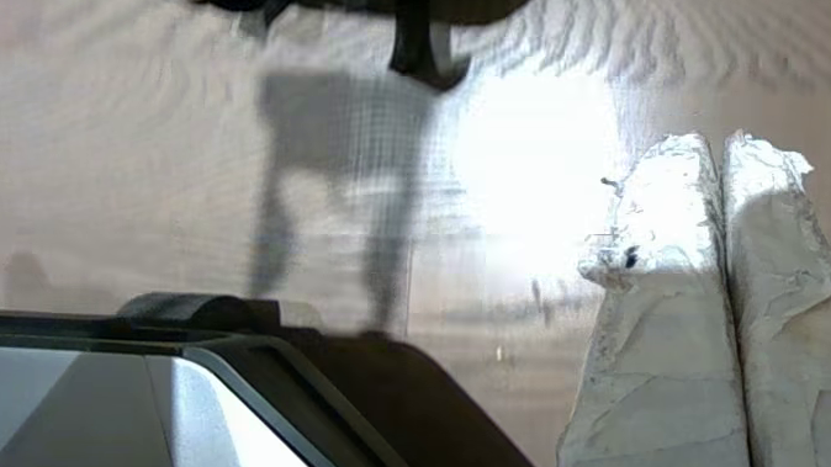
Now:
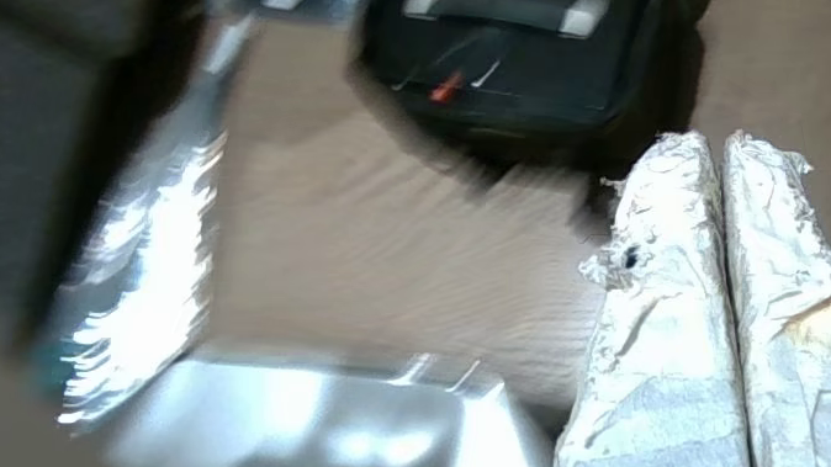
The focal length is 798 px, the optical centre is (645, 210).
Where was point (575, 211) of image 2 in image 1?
[398, 48]
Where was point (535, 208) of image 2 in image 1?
[343, 46]
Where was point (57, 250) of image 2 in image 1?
out of view
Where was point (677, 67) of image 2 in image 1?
out of view
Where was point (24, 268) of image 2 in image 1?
out of view
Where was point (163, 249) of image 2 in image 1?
out of view
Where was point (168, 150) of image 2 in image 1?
out of view
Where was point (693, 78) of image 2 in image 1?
out of view
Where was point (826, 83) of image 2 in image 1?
out of view
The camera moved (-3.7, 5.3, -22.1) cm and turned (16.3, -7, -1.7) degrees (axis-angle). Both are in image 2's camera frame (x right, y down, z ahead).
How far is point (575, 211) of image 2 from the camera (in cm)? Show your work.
In image 1: (398, 48)
Lens distortion: small
Corrected for the turn = (398, 48) rotated by (-16.3, 7, 1.7) degrees = (507, 273)
Parallax in x = 507 - 575 = -68 px
Pixels from centre = 507 - 645 = -138 px
Depth = (focal length * move right - pixels from centre * move ahead) / parallax = (798 * (-3.7) - (-138) * (-22.1)) / (-68) = (-2952.6 - 3049.8) / (-68) = -6002.4 / (-68) = 88.3 cm
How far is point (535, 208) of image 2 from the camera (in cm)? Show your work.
In image 1: (343, 46)
Lens distortion: small
Corrected for the turn = (343, 46) rotated by (-16.3, 7, 1.7) degrees = (456, 270)
Parallax in x = 456 - 535 = -79 px
Pixels from centre = 456 - 645 = -189 px
Depth = (focal length * move right - pixels from centre * move ahead) / parallax = (798 * (-3.7) - (-189) * (-22.1)) / (-79) = (-2952.6 - 4176.9) / (-79) = -7129.5 / (-79) = 90.2 cm
